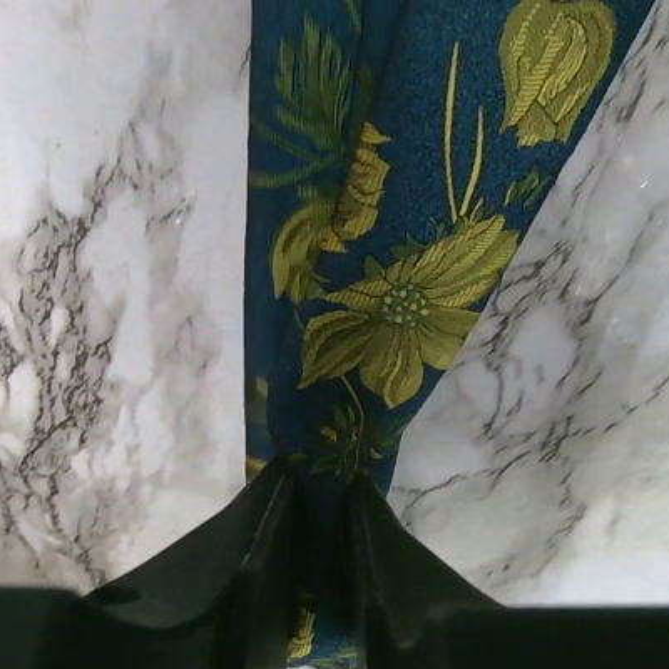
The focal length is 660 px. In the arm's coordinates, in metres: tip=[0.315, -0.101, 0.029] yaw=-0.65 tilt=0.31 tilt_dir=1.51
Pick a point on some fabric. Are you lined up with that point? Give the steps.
Fabric: pixel (418, 124)
Where the gripper would land: (322, 491)
Error right in the picture ≈ 0.017 m
Error up in the picture ≈ 0.078 m
Picture right, in the arm's axes = (cos(yaw), sin(yaw)) = (cos(-0.65), sin(-0.65)) = (0.796, -0.605)
Picture up, in the arm's axes = (-sin(yaw), cos(yaw)) = (0.605, 0.796)
Move = error right × picture right + error up × picture up = 0.017 × (0.796, -0.605) + 0.078 × (0.605, 0.796) = (0.061, 0.052) m
Goal = tip + move = (0.315, -0.101) + (0.061, 0.052) = (0.376, -0.049) m
Distance to move = √(0.061² + 0.052²) = 0.080 m
Lined up (within 0.02 m)? 0.080 ≥ 0.02, so no
